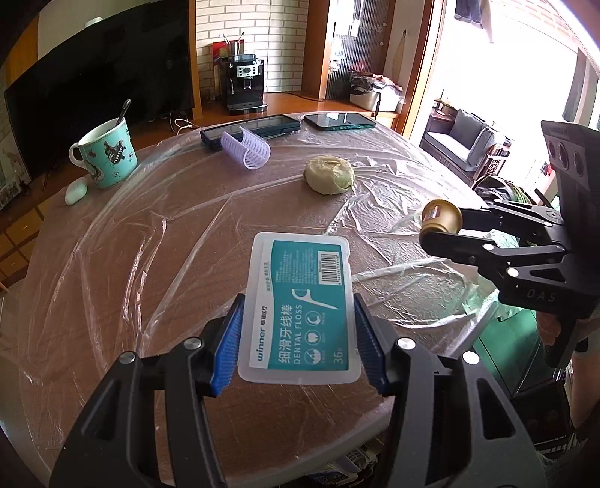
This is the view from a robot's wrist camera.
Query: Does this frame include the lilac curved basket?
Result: Yes
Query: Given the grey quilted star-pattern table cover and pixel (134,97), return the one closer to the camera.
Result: There isn't a grey quilted star-pattern table cover in this view.
